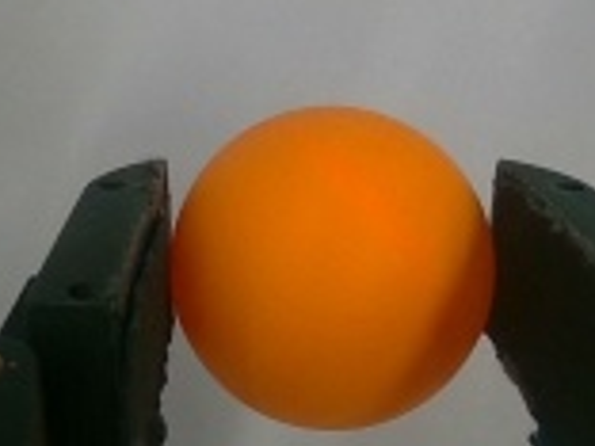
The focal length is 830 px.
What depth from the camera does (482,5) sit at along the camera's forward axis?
18.0 cm

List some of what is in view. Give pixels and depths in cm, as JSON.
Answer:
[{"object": "ball", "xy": [329, 268], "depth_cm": 7.5}]

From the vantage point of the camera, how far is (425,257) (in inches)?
3.02

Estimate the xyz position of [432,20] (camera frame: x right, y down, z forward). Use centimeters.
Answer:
(2.9, -4.4, 17.9)

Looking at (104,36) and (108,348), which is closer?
(108,348)

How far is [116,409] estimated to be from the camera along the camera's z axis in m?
0.073

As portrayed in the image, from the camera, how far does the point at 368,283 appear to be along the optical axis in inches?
2.94

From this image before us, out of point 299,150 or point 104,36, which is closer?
point 299,150

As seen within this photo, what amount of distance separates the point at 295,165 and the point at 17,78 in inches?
4.42

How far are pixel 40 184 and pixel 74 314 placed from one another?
0.106 meters

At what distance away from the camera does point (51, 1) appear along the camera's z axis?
0.173 meters

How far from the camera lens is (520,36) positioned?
0.590ft

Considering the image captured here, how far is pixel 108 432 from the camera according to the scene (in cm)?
7.3

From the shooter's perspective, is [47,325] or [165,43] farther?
[165,43]

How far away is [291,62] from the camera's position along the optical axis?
0.175 m

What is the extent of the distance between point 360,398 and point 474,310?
0.014 metres

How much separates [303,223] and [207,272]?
0.012 meters

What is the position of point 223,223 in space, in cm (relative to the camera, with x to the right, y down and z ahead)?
(-0.7, 0.0, 8.1)
